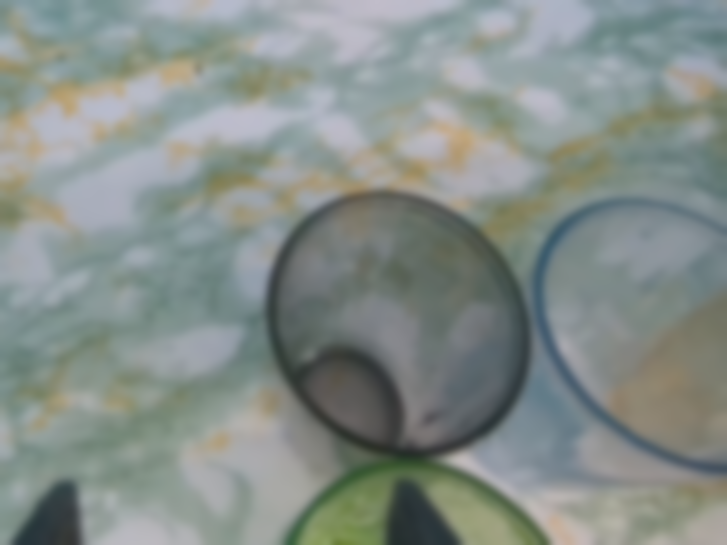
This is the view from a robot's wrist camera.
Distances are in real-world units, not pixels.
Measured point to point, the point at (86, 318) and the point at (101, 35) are 21.4 centimeters apart.
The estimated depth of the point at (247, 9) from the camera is 44.0 centimeters.
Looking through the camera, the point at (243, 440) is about 32.3 centimeters away.
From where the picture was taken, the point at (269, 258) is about 36.4 centimeters away.
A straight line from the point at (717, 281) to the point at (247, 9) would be 34.2 centimeters long.
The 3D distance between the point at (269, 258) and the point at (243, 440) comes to 10.0 centimeters.
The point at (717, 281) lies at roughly 25.3 centimeters from the camera.
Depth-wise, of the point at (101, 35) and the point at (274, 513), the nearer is the point at (274, 513).
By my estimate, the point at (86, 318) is 32.7 centimeters from the camera.
